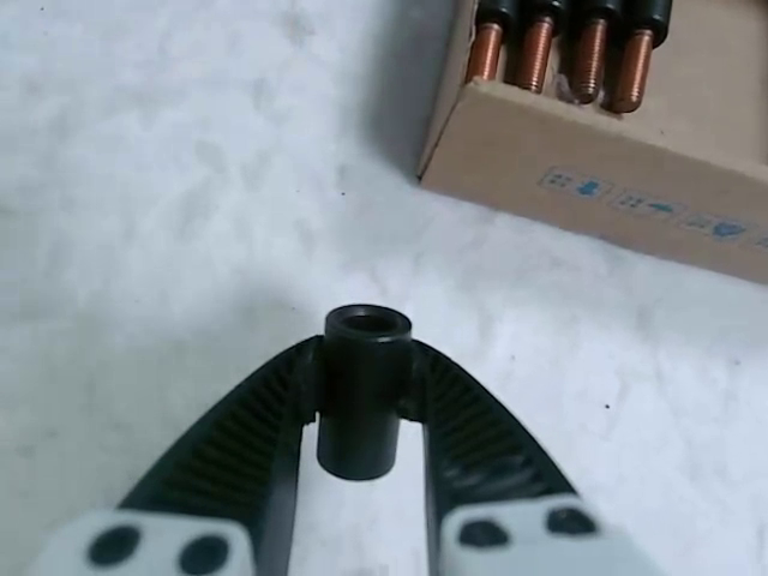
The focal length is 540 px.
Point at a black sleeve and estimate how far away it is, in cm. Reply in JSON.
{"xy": [364, 396], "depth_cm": 11.7}
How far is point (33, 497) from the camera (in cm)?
13.3
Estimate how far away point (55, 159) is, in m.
0.161
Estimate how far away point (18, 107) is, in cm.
16.5
